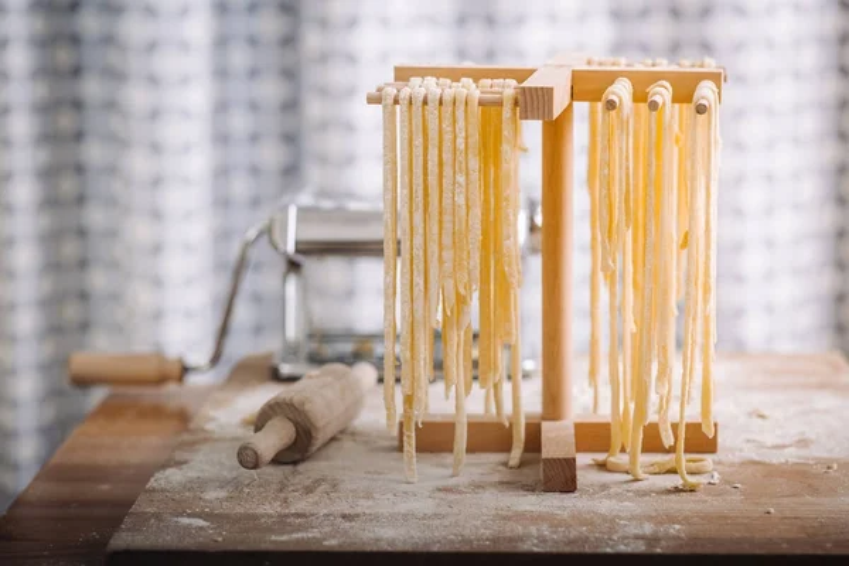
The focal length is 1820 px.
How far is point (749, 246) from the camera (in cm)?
176.6
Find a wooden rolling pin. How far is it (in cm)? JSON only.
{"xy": [307, 415], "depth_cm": 122.0}
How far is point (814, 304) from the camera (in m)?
1.805
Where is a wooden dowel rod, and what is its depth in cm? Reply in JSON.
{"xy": [556, 266], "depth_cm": 121.8}
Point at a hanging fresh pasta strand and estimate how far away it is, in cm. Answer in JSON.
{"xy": [406, 287], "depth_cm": 115.1}
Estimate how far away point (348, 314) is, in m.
1.809
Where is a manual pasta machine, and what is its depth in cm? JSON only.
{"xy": [297, 299], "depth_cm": 151.2}
